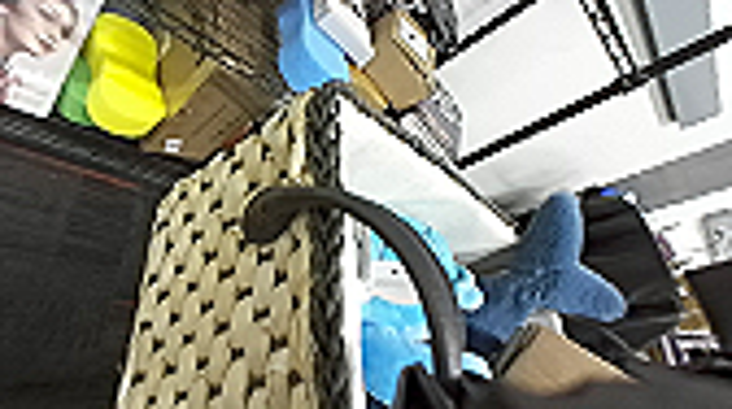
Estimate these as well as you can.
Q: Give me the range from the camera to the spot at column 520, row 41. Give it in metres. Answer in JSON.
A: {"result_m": 1.331}
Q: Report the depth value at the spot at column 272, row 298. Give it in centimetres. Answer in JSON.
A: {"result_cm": 18.2}
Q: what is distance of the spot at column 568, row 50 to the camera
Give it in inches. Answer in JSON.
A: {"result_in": 53.8}
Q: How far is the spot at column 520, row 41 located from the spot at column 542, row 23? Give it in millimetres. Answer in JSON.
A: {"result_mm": 80}
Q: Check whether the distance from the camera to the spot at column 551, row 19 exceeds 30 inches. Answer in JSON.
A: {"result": true}
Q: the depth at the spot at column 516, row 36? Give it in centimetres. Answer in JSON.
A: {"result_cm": 131.7}
